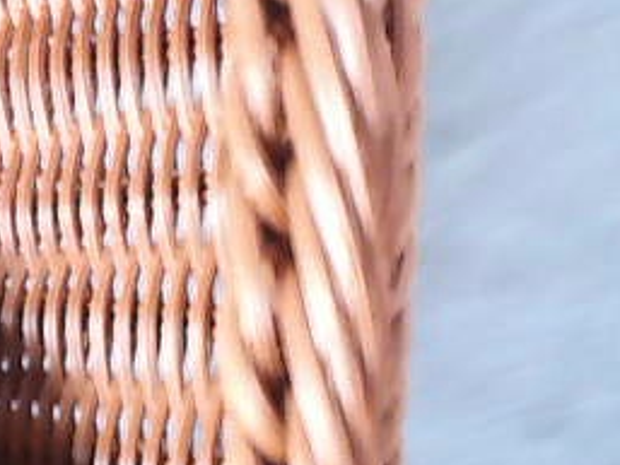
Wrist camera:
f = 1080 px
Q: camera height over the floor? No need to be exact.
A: 11 inches
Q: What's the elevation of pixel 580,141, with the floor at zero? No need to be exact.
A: 0 inches
